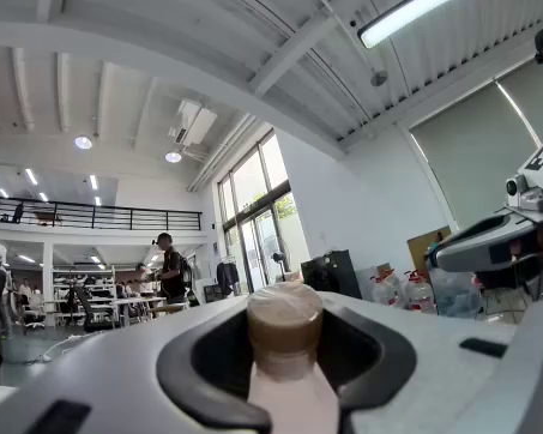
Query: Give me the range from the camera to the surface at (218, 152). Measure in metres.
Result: 5.727 metres
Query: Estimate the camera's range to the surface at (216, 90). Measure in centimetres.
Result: 136.9 centimetres
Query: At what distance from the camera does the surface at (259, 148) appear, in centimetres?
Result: 523.7 centimetres
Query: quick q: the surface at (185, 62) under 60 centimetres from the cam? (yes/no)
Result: no
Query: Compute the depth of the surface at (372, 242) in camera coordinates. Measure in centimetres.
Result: 258.0 centimetres
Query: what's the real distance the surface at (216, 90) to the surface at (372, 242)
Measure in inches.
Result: 112.2 inches
